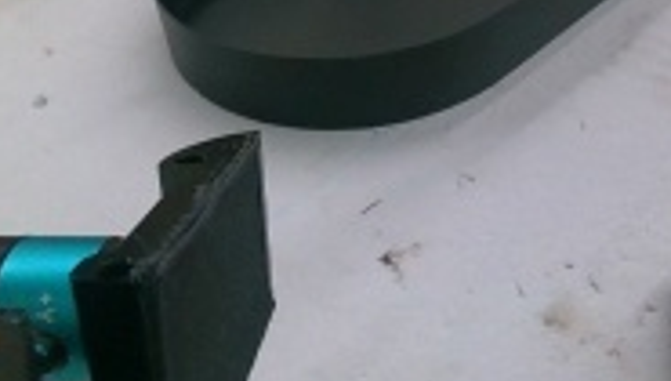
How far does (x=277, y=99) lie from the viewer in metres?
0.27

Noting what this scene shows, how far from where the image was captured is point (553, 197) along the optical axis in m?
0.24

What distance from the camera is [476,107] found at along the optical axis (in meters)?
0.28

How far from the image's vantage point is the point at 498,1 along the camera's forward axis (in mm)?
319

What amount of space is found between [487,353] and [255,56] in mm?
123

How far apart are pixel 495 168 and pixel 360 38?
0.09 meters

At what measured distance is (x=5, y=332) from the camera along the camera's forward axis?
76 mm

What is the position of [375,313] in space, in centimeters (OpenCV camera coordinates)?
(1.2, 3.4, 21.7)

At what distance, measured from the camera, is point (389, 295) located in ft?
0.73

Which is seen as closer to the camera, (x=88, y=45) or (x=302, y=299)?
(x=302, y=299)

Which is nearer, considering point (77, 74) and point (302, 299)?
point (302, 299)

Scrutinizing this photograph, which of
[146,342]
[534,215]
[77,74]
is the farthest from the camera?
[77,74]

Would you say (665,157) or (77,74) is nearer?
(665,157)

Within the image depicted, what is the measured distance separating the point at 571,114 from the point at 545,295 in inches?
3.16

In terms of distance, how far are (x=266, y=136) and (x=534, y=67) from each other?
102 mm

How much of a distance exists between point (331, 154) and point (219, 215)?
17.5cm

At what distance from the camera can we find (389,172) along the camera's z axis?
0.26 meters

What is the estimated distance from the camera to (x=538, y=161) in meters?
0.25

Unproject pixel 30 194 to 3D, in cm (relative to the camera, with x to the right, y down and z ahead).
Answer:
(-9.8, 0.1, 27.2)

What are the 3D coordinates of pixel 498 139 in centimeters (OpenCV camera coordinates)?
(5.5, -1.7, 26.1)

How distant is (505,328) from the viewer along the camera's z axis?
0.682ft

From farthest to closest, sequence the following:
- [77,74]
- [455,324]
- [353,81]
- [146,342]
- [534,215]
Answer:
[77,74] → [353,81] → [534,215] → [455,324] → [146,342]
